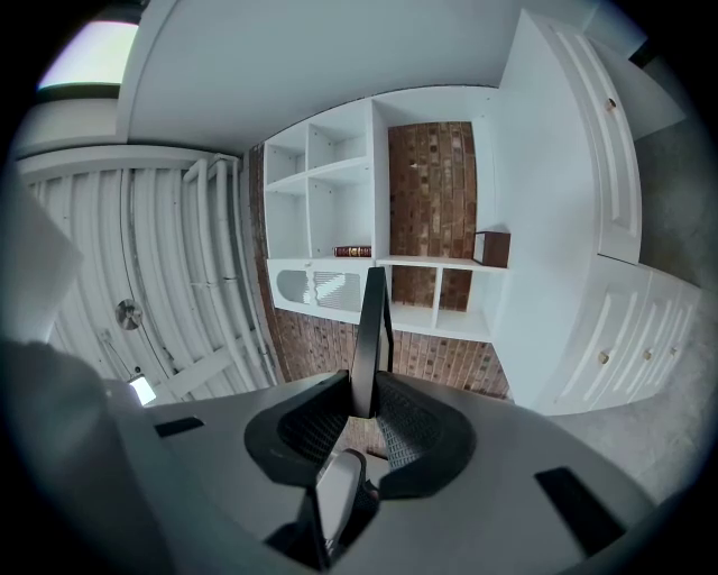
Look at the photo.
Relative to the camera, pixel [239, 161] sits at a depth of 119 cm.
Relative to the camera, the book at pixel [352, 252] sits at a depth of 79 cm.
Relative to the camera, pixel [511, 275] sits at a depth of 48 cm.
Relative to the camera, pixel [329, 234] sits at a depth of 90 cm.
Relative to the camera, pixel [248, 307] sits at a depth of 151 cm.
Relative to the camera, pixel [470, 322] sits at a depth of 68 cm.
